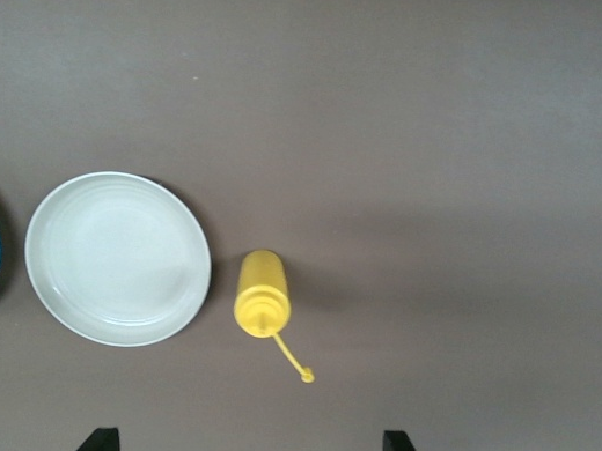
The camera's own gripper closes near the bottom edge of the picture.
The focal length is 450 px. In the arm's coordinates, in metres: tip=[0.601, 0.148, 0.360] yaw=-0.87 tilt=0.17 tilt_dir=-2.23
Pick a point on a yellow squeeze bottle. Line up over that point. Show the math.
Yellow squeeze bottle: pixel (263, 302)
Where the gripper would land: (260, 241)
Gap right in the picture ≈ 0.003 m
Gap up in the picture ≈ -0.023 m
Picture right, in the arm's axes = (cos(yaw), sin(yaw)) = (cos(-0.87), sin(-0.87)) = (0.645, -0.764)
Picture up, in the arm's axes = (-sin(yaw), cos(yaw)) = (0.764, 0.645)
Move = gap right × picture right + gap up × picture up = 0.003 × (0.645, -0.764) + (-0.023) × (0.764, 0.645) = (-0.016, -0.017) m
Target = tip + move = (0.601, 0.148) + (-0.016, -0.017) = (0.585, 0.131) m
Length of the move = √((-0.016)² + (-0.017)²) = 0.023 m
Lined up before the move (within 0.02 m)? 0.023 ≥ 0.02, so no
